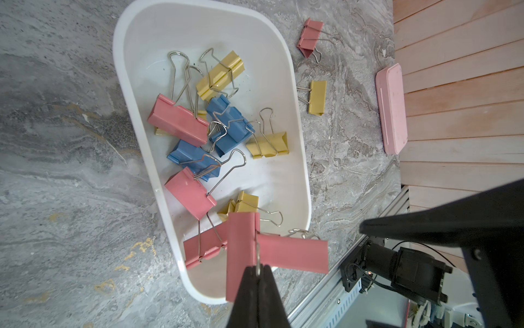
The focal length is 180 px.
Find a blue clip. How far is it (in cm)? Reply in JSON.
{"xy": [186, 153], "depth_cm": 17.9}
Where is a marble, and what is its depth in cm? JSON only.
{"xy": [90, 271], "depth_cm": 16.4}
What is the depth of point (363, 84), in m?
0.409
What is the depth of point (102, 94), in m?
0.161
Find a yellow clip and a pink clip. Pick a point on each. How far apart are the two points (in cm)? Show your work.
Yellow clip: pixel (232, 64), depth ≈ 17.6 cm
Pink clip: pixel (173, 119), depth ≈ 16.5 cm
Offset across the image ≈ 7.3 cm
Depth offset = 17.6 − 16.5 = 1.1 cm
Straight-line distance = √(offset across the image² + depth offset²) = √(7.3² + 1.1²) = 7.4 cm
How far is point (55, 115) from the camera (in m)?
0.146
